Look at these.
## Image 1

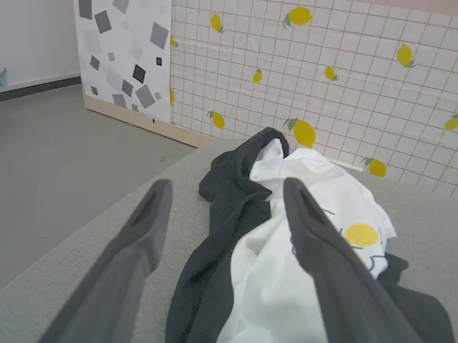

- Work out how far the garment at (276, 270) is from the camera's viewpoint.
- As far as I can tell, the garment at (276, 270) is 21.5 centimetres from the camera.
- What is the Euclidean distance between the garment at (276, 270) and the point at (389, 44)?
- A string stretched from the garment at (276, 270) to the point at (389, 44) would measure 84.1 centimetres.
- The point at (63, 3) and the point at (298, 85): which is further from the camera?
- Out of the point at (63, 3) and the point at (298, 85), the one further from the camera is the point at (63, 3).
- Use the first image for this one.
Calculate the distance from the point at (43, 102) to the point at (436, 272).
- The point at (43, 102) and the point at (436, 272) are 189.2 centimetres apart.
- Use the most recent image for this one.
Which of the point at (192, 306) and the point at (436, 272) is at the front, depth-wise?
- The point at (192, 306) and the point at (436, 272) differ in depth, and the closer of them is the point at (192, 306).
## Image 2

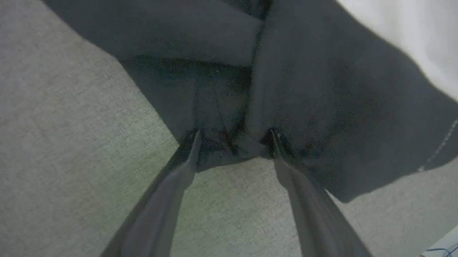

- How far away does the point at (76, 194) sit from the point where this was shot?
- The distance between the lens and the point at (76, 194) is 10.4 centimetres.
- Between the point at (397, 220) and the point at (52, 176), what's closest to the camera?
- Comparing the point at (397, 220) with the point at (52, 176), the nearer to the camera is the point at (52, 176).
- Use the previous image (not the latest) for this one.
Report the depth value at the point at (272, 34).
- The point at (272, 34) lies at roughly 93.0 centimetres from the camera.
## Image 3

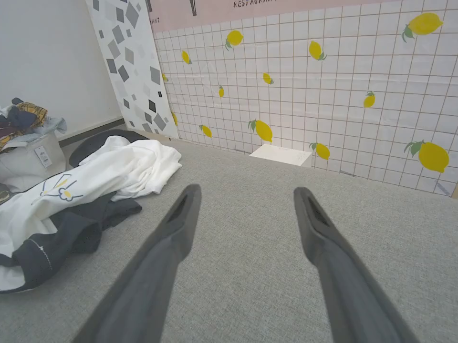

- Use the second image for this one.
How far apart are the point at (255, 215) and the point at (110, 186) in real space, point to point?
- A straight line from the point at (255, 215) to the point at (110, 186) would be 9.4 centimetres long.
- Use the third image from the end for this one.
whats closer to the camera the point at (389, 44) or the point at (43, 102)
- Measured from the camera, the closer of the point at (389, 44) and the point at (43, 102) is the point at (389, 44).
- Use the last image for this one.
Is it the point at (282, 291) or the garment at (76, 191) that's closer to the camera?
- Comparing the point at (282, 291) with the garment at (76, 191), the nearer to the camera is the point at (282, 291).
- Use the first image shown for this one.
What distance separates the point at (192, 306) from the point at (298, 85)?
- The segment joining the point at (192, 306) and the point at (298, 85) has a length of 87.6 centimetres.
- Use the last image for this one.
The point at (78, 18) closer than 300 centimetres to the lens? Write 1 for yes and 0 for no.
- 1
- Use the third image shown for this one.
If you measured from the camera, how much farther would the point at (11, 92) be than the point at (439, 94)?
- Along the optical axis, the point at (11, 92) is offset behind the point at (439, 94) by 91.6 centimetres.
